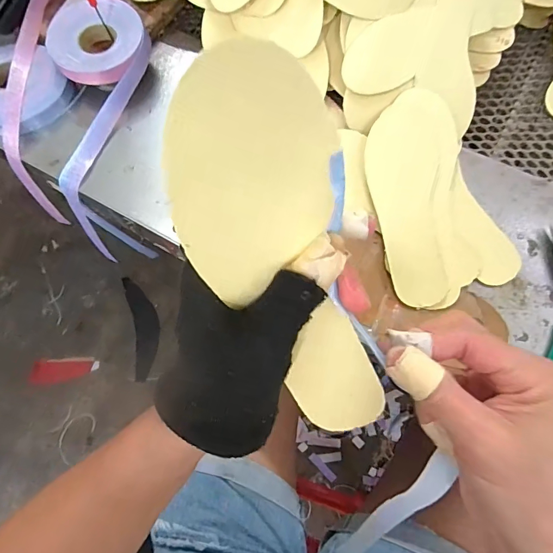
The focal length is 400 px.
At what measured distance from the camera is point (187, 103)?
0.387 feet

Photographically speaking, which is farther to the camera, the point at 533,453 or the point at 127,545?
the point at 127,545

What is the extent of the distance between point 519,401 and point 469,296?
0.181 metres

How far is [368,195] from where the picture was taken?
37.6cm

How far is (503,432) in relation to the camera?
172mm

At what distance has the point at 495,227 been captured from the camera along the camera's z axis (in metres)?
0.363

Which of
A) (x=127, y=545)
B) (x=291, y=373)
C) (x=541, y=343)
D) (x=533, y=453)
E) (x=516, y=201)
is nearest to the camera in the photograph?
(x=533, y=453)

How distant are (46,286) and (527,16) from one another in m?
1.207

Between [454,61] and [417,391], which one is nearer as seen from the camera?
[417,391]

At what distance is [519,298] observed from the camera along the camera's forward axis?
353mm

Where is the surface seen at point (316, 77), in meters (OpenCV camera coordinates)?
(0.041, -0.207, 0.413)

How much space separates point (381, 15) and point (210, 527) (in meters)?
0.544

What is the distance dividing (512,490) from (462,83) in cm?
38.7

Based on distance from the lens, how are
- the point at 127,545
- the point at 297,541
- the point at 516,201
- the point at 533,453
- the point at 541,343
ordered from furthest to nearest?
the point at 297,541 > the point at 516,201 > the point at 541,343 > the point at 127,545 > the point at 533,453

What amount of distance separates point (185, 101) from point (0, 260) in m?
1.303

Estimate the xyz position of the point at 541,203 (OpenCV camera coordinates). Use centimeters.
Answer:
(25.7, -7.0, 38.6)

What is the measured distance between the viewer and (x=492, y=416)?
0.177 metres

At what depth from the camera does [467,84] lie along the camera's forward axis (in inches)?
16.13

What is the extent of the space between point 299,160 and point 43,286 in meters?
1.190

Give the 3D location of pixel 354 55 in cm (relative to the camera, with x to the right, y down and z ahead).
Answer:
(7.8, -22.3, 40.1)

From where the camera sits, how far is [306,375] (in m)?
0.210

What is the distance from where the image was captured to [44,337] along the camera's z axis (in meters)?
1.082

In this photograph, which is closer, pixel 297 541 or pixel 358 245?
pixel 358 245
